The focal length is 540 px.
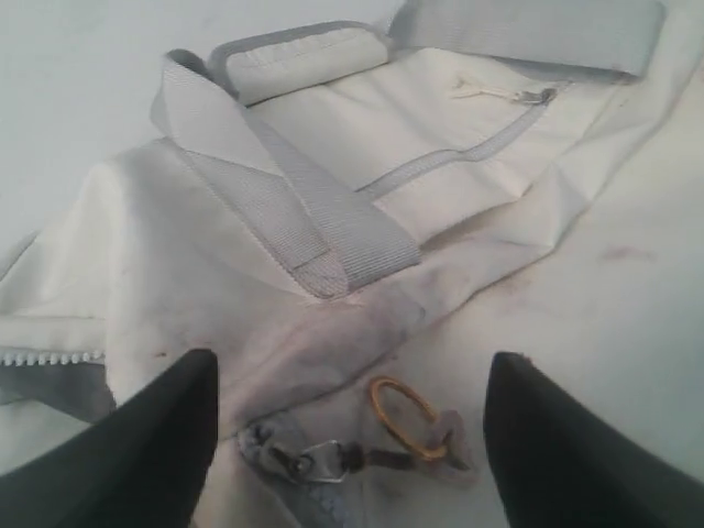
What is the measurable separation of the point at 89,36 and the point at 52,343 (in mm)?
166

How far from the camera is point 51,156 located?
24.7 cm

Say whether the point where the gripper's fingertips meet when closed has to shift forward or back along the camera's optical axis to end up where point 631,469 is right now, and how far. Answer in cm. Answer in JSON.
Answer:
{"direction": "back", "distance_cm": 4.4}

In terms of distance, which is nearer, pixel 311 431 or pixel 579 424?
pixel 579 424

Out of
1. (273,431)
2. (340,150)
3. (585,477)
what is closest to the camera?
(585,477)

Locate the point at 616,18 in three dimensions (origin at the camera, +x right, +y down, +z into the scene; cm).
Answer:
(14.9, -12.4, 30.6)

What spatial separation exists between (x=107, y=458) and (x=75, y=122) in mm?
223

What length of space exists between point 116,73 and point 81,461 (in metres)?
0.24

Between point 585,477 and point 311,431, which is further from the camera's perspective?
point 311,431

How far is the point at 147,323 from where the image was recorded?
17.4 cm

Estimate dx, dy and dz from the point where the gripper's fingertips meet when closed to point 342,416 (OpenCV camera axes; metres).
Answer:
(-0.004, 0.031, 0.074)

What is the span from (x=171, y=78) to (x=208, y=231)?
68 mm

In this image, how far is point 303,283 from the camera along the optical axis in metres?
0.21

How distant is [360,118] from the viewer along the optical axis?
0.930 ft

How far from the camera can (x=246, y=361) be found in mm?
184

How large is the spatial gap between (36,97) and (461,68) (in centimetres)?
22.6

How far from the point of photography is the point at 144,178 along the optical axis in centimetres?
20.8

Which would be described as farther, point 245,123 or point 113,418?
point 245,123

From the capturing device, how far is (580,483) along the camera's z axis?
0.09 m

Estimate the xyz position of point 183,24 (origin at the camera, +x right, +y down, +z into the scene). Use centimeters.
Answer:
(-9.1, -11.7, 29.6)

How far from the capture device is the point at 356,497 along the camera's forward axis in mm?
184

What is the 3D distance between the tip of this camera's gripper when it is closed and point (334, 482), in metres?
0.08

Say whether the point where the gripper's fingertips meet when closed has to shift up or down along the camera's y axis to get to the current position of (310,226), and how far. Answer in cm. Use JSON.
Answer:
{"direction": "up", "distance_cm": 3.7}

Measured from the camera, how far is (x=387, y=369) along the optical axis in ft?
0.71

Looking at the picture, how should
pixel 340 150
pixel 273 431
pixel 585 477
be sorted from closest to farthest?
1. pixel 585 477
2. pixel 273 431
3. pixel 340 150

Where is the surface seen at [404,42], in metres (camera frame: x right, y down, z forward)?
(0.034, -0.123, 0.339)

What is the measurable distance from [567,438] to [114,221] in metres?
0.17
